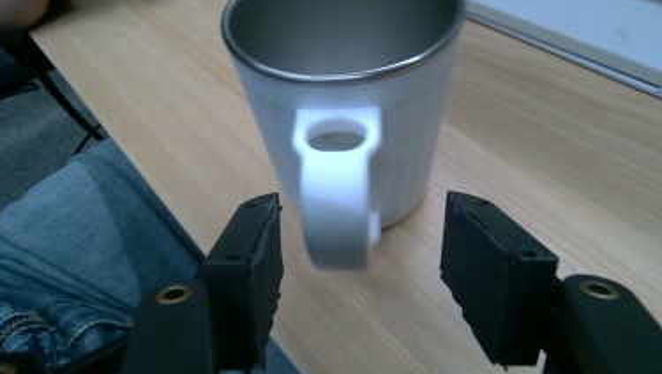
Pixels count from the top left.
1. What's the depth to the spot at (431, 332) (cm)? Answer in JSON.
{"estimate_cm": 16.9}
2. What's the depth to the spot at (124, 23) (cm)? Answer in JSON.
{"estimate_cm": 35.2}
3. What's the depth to the spot at (52, 207) (cm)? Answer in JSON.
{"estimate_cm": 31.1}
4. What's the depth to the spot at (2, 112) (cm)? Answer in JSON.
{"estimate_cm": 131.7}
5. What's the depth to the spot at (443, 175) (cm)? Answer in JSON.
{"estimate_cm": 21.8}
6. What's the depth to the spot at (309, 316) (cm)? Answer in JSON.
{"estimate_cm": 17.8}
